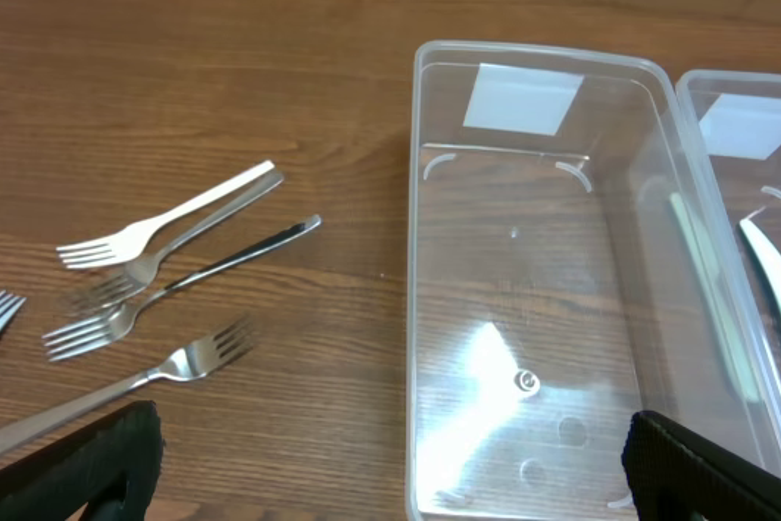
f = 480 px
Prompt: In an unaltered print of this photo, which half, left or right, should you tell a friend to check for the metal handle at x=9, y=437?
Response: left

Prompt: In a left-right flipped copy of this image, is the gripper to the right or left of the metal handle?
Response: left

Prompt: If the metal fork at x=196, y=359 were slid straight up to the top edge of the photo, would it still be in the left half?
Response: yes

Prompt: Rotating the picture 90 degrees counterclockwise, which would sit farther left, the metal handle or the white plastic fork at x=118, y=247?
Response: the white plastic fork

